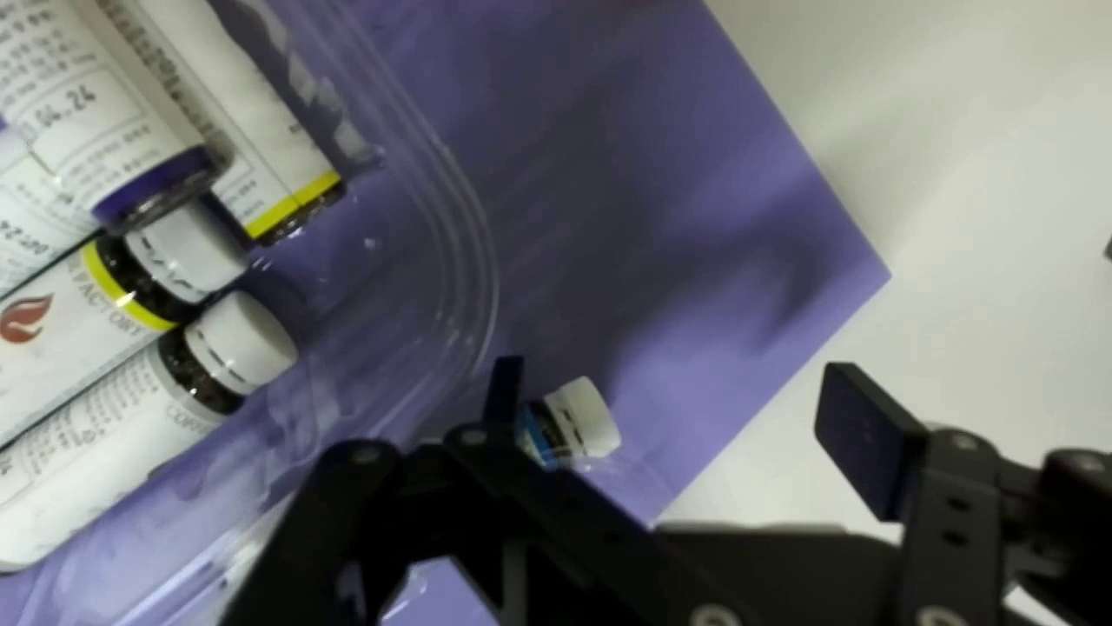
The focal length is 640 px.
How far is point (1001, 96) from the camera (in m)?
0.208
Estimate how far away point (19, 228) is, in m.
0.122
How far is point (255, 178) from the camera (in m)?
0.125
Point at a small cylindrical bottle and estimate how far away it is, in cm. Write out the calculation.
Position in the image: (565, 427)
Opposite edges: (548, 395), (578, 459)
Apparent size = sqrt((578 - 548)^2 + (459 - 395)^2) = 71 px
Real size ≈ 1.9 cm
Depth = focal length * real size / apparent size = 640 * 1.9 / 71 = 17.1 cm
